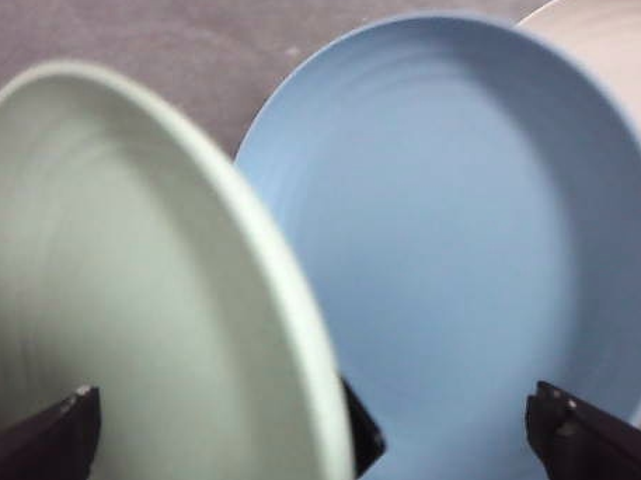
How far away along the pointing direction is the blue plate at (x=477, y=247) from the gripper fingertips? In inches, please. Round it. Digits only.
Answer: 5
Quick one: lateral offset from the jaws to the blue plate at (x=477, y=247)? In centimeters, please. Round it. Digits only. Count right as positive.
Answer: 7
